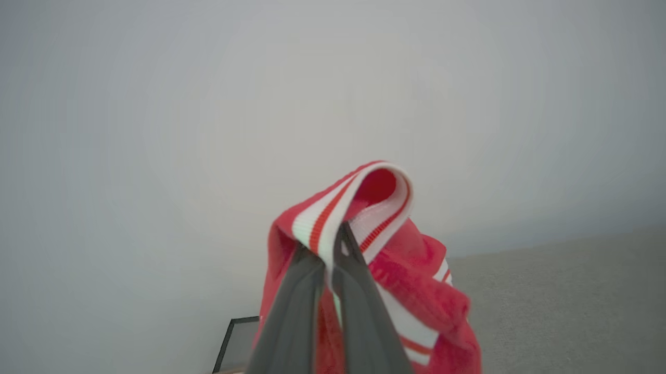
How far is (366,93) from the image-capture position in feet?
1.412

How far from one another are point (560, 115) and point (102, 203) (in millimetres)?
933

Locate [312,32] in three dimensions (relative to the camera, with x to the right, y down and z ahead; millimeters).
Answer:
(-29, -226, 382)

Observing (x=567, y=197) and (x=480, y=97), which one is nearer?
(x=480, y=97)

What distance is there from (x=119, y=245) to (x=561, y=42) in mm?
912

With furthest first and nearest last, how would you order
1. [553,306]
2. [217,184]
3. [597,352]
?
[217,184]
[553,306]
[597,352]

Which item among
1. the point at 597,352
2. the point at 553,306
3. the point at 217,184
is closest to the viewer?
the point at 597,352

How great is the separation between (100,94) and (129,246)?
0.323 m

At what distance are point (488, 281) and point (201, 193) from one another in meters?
0.577

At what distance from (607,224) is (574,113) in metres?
0.358

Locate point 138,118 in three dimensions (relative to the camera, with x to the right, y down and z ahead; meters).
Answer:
(-0.354, -0.114, 0.456)

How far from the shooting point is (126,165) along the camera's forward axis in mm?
503

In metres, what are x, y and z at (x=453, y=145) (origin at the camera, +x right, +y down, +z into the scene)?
(0.233, -0.067, 0.482)

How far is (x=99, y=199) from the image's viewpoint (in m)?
0.534

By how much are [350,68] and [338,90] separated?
0.040 m

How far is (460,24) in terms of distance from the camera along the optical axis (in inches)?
14.57

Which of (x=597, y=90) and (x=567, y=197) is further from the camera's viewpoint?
(x=567, y=197)

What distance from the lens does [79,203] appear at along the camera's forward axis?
19.66 inches

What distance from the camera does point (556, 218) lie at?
574 mm

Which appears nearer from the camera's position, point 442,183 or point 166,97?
point 166,97

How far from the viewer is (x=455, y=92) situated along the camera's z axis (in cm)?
42.5

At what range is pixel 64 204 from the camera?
480mm

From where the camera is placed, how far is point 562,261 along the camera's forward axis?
17.78 inches
